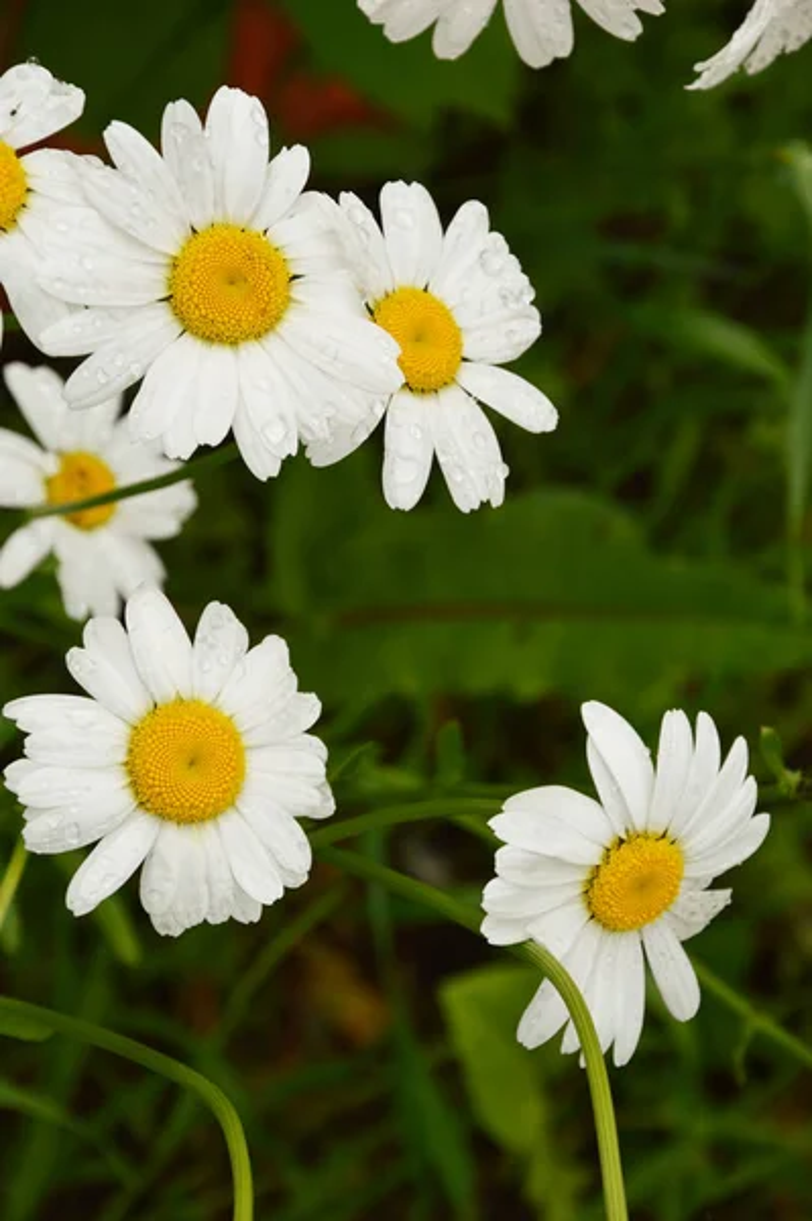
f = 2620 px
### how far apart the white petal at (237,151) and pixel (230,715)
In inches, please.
About 2.9 inches

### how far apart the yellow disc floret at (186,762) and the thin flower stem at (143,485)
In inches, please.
About 1.6 inches

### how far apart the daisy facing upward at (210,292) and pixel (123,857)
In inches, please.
About 2.9 inches

